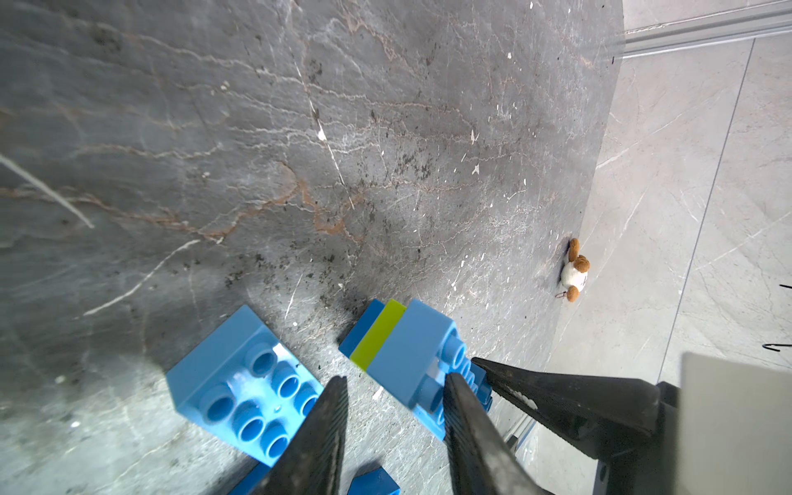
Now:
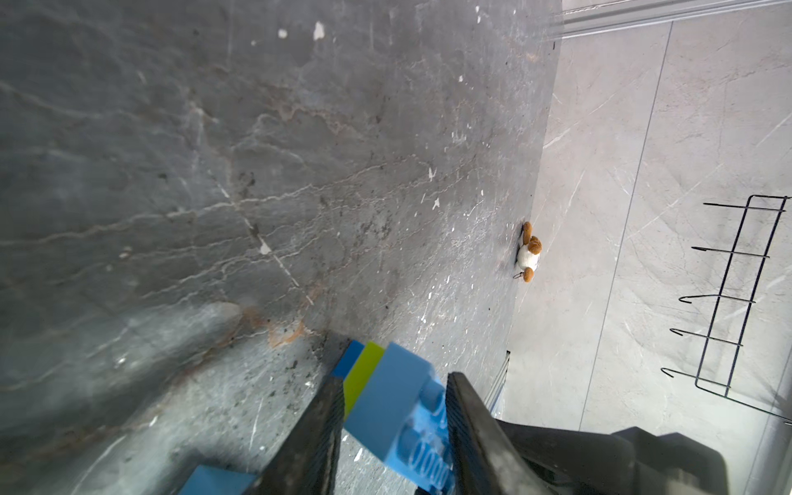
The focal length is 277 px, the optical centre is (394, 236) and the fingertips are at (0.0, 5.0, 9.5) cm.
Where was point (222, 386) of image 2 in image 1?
[272, 241]
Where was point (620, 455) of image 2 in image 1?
[644, 394]
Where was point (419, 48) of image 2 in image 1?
[471, 12]
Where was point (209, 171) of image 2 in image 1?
[290, 48]
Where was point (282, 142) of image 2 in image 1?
[346, 48]
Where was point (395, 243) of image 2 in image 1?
[433, 189]
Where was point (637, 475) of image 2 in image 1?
[661, 413]
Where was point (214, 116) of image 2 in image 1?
[299, 5]
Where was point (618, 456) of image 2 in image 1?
[642, 394]
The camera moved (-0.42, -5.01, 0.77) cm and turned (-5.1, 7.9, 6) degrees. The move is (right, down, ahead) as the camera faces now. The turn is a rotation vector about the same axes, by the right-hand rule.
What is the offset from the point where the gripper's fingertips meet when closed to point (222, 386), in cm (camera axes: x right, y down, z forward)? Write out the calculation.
In image 1: (272, 241)
Lens distortion: small
With the camera's turn undone = (272, 241) rotated by (5.1, -7.9, -6) degrees = (223, 232)
Parallax in y = 232 - 386 = -154 px
Pixels from centre = 232 - 236 = -4 px
Depth = (focal length × move down - pixels from centre × move ahead) / parallax = (277 × (-5.01) - (-4) × 0.77) / (-154) = (-1387.77 - (-3.08)) / (-154) = -1384.69 / (-154) = 9.0 cm
Right of the camera ≈ -5.6 cm
Down from the camera ≈ 4.6 cm
From the fingertips = (right, down, depth) - fingertips = (-5.6, 4.6, 9.0) - (0.0, 5.0, 9.5) = (-5.6, -0.4, -0.5) cm
Would the fingertips close on that exact spot? no
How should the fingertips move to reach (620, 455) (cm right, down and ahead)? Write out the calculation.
In image 1: (644, 394)
Lens distortion: small
With the camera's turn undone = (644, 394) rotated by (5.1, -7.9, -6) degrees = (586, 328)
Parallax in y = 328 - 455 = -127 px
Pixels from centre = 328 - 236 = 92 px
Depth = (focal length × move down - pixels from centre × move ahead) / parallax = (277 × (-5.01) - 92 × 0.77) / (-127) = (-1387.77 - 70.84) / (-127) = -1458.61 / (-127) = 11.5 cm
Right of the camera ≈ 9.4 cm
Down from the camera ≈ 8.5 cm
From the fingertips = (right, down, depth) - fingertips = (9.4, 8.5, 11.5) - (0.0, 5.0, 9.5) = (9.4, 3.5, 2.0) cm
Would the fingertips close on that exact spot? no
